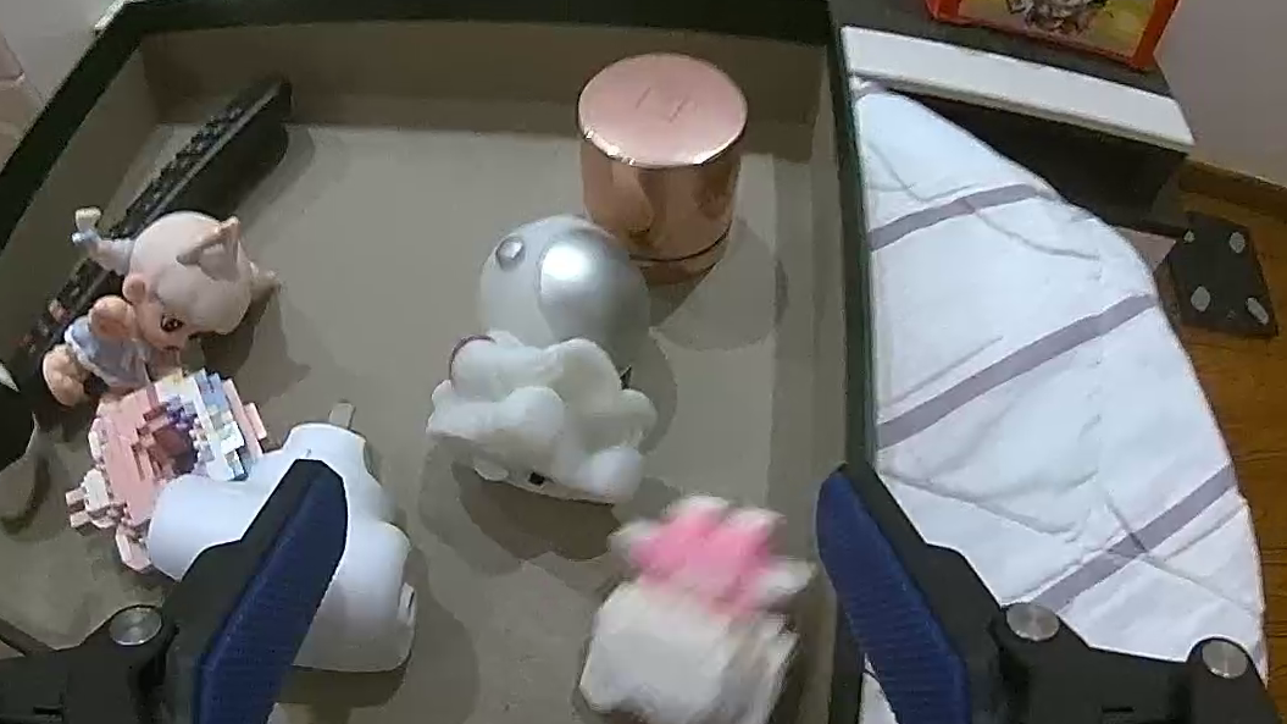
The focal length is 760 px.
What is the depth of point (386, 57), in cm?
26.3
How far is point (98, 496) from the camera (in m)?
0.169
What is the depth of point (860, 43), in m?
0.766
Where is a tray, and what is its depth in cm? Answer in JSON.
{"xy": [432, 133], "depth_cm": 27.1}
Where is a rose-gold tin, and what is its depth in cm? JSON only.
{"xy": [663, 122], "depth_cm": 19.4}
